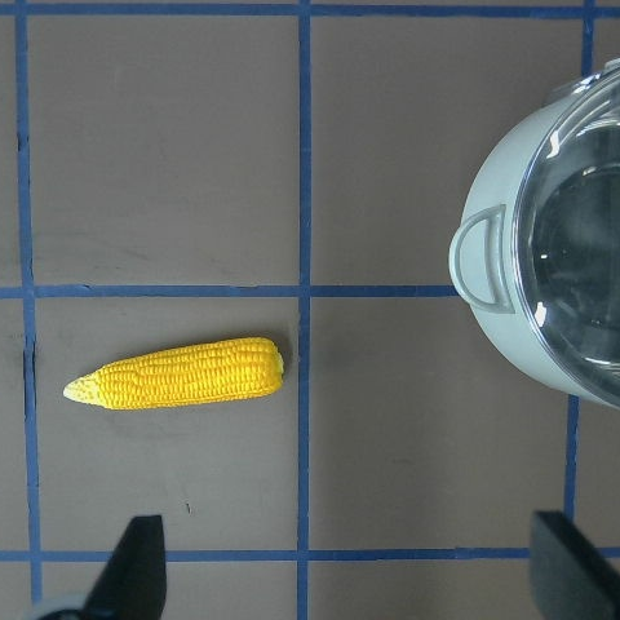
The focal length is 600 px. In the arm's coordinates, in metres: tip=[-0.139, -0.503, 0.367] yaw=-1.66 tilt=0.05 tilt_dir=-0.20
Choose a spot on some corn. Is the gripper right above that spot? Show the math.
Corn: pixel (235, 368)
Spot straight below the gripper: (308, 353)
Gap right in the picture ≈ -0.059 m
Gap up in the picture ≈ -0.005 m
Picture right, in the arm's axes = (cos(yaw), sin(yaw)) = (cos(-1.66), sin(-1.66)) = (-0.089, -0.996)
Picture up, in the arm's axes = (-sin(yaw), cos(yaw)) = (0.996, -0.089)
Move = gap right · picture right + gap up · picture up = -0.059 · (-0.089, -0.996) + (-0.005) · (0.996, -0.089) = (0.000, 0.059) m
New position = tip + move = (-0.139, -0.503) + (0.000, 0.059) = (-0.139, -0.444) m
Length of the move = √(0.000² + 0.059²) = 0.059 m
Lined up (within 0.02 m)? 0.059 ≥ 0.02, so no
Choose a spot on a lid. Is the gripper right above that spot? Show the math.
Lid: pixel (609, 225)
Spot straight below the gripper: (308, 353)
Gap right in the picture ≈ 0.241 m
Gap up in the picture ≈ 0.106 m
Picture right, in the arm's axes = (cos(yaw), sin(yaw)) = (cos(-1.66), sin(-1.66)) = (-0.089, -0.996)
Picture up, in the arm's axes = (-sin(yaw), cos(yaw)) = (0.996, -0.089)
Move = gap right · picture right + gap up · picture up = 0.241 · (-0.089, -0.996) + 0.106 · (0.996, -0.089) = (0.084, -0.249) m
New position = tip + move = (-0.139, -0.503) + (0.084, -0.249) = (-0.055, -0.752) m
Length of the move = √(0.084² + (-0.249)²) = 0.263 m
Lined up (within 0.02 m)? 0.263 ≥ 0.02, so no
